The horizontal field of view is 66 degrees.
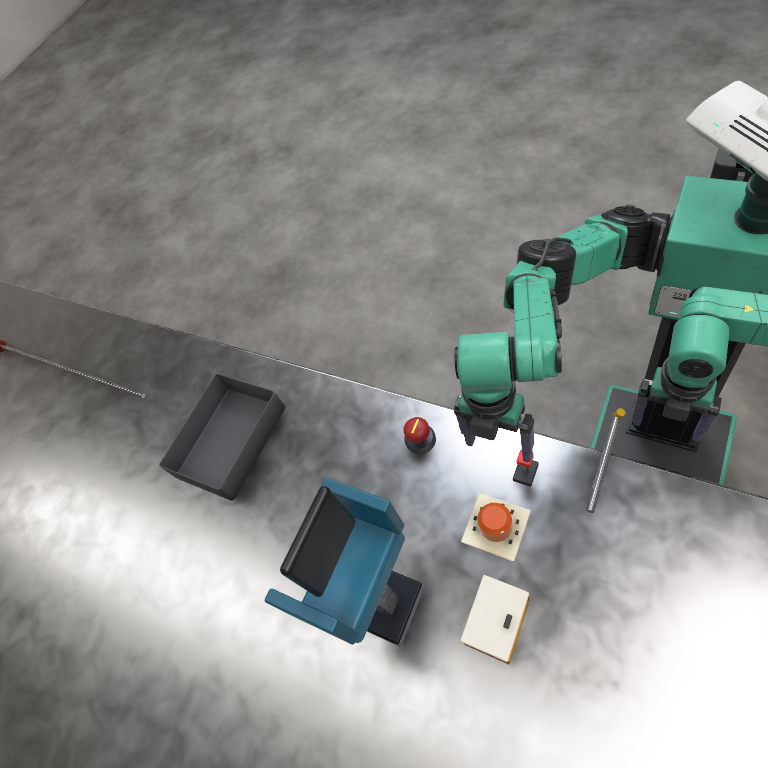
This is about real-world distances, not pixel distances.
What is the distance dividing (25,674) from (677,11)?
166.43 inches

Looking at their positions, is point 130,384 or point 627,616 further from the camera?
point 130,384

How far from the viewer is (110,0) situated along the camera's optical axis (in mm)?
5182

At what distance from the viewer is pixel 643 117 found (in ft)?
9.87

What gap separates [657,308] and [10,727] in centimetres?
153.3

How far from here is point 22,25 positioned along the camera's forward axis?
4.88 meters

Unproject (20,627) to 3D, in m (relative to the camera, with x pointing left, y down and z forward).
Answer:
(0.803, 0.538, 1.312)

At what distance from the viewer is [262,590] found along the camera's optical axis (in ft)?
4.05

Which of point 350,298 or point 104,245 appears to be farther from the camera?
point 104,245

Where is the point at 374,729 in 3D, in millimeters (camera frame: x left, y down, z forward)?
(17, 616, 1059)

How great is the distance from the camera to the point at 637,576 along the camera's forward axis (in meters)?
1.09

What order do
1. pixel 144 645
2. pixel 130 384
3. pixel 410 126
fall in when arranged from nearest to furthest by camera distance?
pixel 144 645 < pixel 130 384 < pixel 410 126

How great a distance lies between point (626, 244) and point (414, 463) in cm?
61.0

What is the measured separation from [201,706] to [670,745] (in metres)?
0.83

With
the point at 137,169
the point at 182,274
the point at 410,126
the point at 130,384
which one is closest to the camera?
the point at 130,384

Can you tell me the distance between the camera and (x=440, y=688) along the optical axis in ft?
3.51

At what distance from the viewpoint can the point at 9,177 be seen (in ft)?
13.33

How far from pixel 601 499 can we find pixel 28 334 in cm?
167.5

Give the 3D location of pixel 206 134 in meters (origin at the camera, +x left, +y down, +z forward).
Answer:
(1.136, -1.596, 3.799)

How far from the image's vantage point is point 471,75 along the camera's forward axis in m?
3.50

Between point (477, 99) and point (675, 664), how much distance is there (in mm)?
3158

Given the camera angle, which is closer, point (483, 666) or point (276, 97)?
point (483, 666)

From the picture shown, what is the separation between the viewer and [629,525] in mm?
1139
